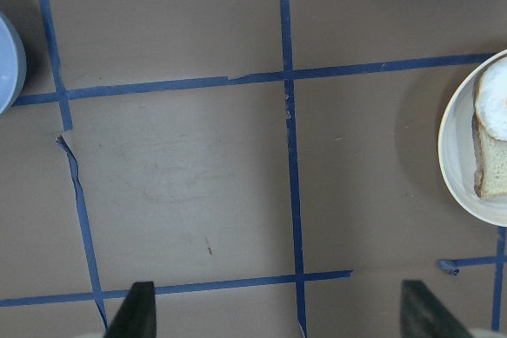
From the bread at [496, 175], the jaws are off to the left as seen in the photo.
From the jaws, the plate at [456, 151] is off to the right as seen in the photo.
